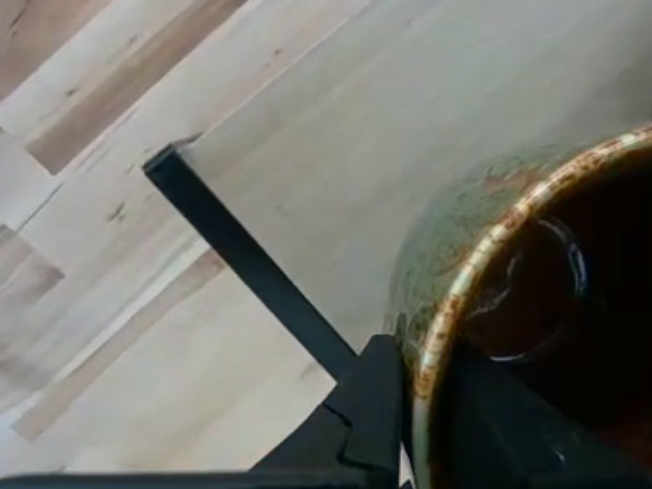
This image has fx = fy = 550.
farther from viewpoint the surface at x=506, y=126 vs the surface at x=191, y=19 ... the surface at x=191, y=19
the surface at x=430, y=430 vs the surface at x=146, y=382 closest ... the surface at x=430, y=430
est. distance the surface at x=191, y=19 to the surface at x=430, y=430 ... 0.299 m
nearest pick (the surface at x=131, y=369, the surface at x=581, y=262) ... the surface at x=581, y=262
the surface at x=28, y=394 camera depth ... 0.359 m
